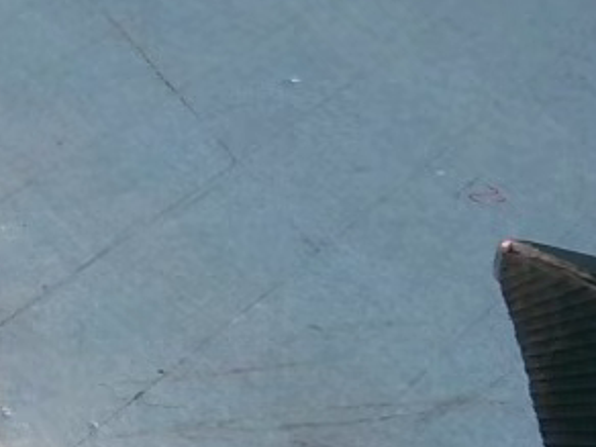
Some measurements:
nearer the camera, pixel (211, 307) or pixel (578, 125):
pixel (211, 307)
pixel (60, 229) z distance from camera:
0.205 metres
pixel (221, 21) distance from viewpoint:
0.268 metres
